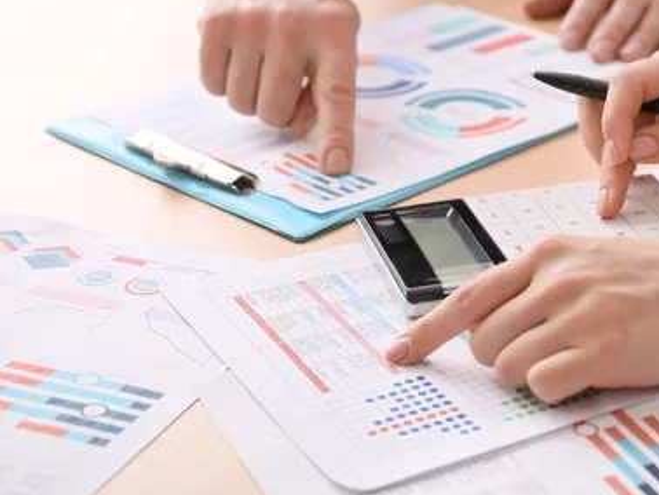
Could you estimate how far the blue clipboard located at x=251, y=204 is from the camera?
A. 37 inches B. 81 inches
A.
Estimate the distance from the camera to the clipboard clip located at x=192, y=161.
A. 39 inches B. 25 inches C. 16 inches
A.
Hey, which is nearer the camera, the white paper document located at x=401, y=108 or the calculator located at x=506, y=234?
A. the white paper document B. the calculator
B.
Tell me how far into the scene pixel x=358, y=283 sits, measured from the camera.
A. 35 inches B. 10 inches C. 19 inches
A.
Range to pixel x=351, y=295?
A. 9 inches B. 35 inches C. 68 inches D. 17 inches
B.
How far is pixel x=279, y=94 from where the picture was taken?
A. 83 inches B. 40 inches
B.
distance from camera to pixel x=422, y=271?
A. 35 inches B. 71 inches
A.
